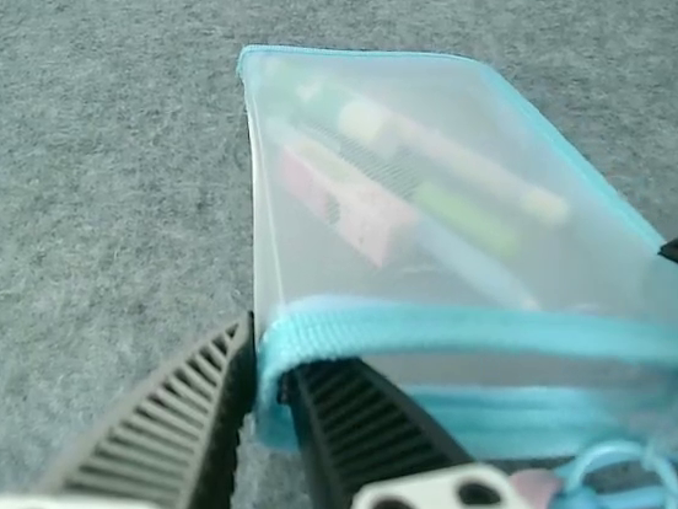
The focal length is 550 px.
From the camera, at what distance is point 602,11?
334 millimetres

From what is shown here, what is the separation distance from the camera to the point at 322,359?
0.110 metres

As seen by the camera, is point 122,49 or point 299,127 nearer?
point 299,127

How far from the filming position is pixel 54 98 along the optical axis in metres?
0.277

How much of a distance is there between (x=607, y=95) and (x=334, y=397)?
265mm

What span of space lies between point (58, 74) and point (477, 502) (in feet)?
0.977

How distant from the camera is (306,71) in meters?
0.273

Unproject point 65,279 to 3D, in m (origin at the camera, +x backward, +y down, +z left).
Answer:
(-0.218, 0.010, 0.109)

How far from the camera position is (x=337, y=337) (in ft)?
0.359

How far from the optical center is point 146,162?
0.255 metres

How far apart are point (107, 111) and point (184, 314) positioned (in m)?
0.126

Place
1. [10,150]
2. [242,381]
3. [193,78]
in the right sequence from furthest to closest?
[193,78]
[10,150]
[242,381]

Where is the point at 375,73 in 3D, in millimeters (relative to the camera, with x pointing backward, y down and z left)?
(-277, -91, -18)

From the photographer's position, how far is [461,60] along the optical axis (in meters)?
0.301

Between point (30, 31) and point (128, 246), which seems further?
point (30, 31)

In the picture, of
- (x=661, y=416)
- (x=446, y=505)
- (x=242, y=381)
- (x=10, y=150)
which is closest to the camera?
(x=446, y=505)

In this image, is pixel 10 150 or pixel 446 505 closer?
pixel 446 505

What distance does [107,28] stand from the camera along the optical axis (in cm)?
31.1

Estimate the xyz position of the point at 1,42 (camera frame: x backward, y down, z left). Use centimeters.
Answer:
(-30.1, -11.8, 18.7)

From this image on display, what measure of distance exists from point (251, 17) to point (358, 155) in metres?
0.147

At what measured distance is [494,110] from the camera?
26.7cm

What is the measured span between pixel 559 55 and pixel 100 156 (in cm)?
24.9

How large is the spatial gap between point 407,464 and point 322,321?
35 mm
